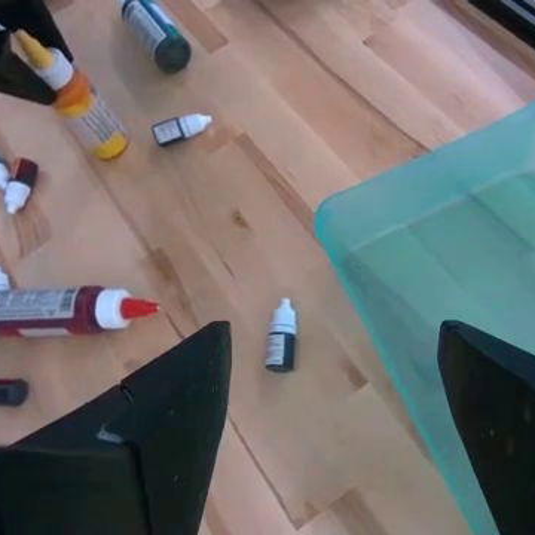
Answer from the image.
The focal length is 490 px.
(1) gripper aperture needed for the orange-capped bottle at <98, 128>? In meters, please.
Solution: 0.030 m.
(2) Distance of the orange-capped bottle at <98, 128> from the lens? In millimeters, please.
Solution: 385 mm.
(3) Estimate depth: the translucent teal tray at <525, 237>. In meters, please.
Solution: 0.336 m.
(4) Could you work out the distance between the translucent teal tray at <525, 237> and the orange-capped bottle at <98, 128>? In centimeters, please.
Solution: 33.4 cm.
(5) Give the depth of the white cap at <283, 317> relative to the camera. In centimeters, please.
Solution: 32.3 cm.
